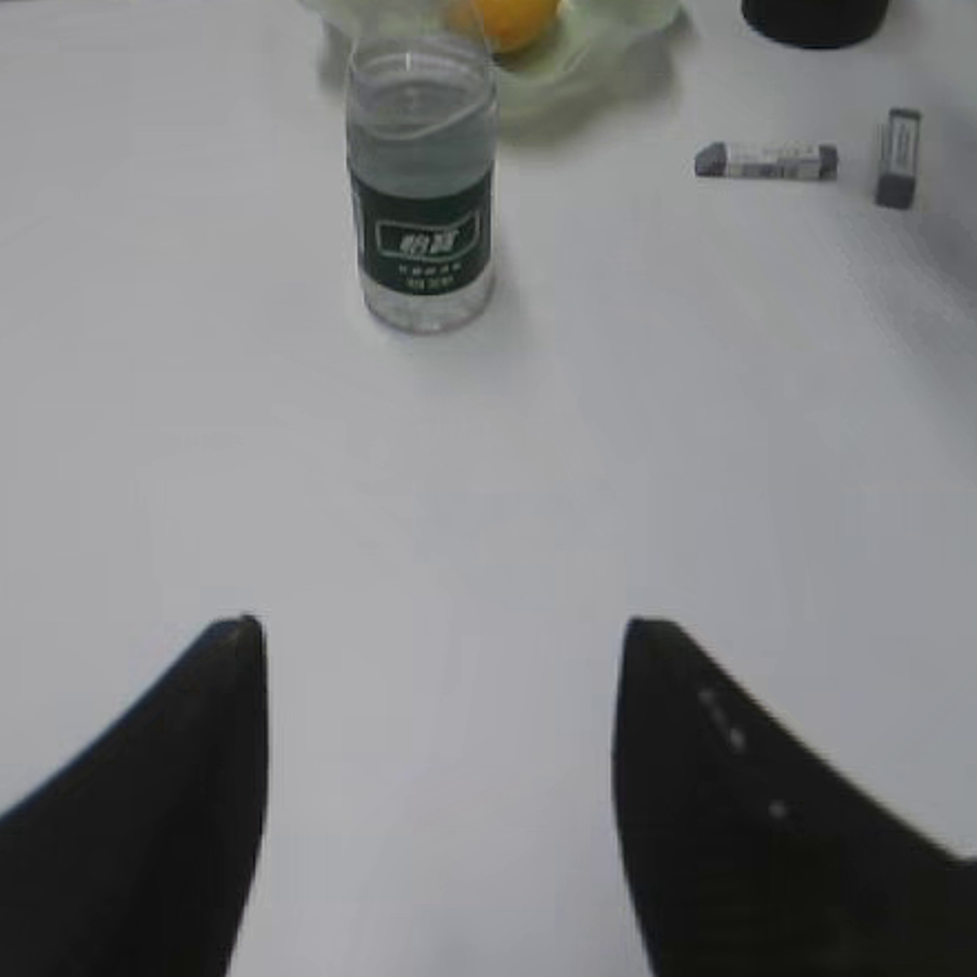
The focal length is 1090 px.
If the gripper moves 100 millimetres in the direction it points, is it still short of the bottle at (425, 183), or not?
yes

